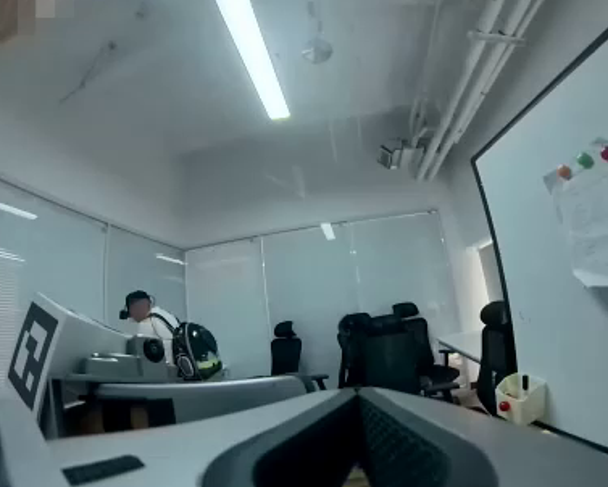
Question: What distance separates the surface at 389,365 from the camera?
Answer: Its depth is about 6.1ft.

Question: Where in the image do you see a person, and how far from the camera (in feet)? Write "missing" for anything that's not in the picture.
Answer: 137,307, 5.5ft

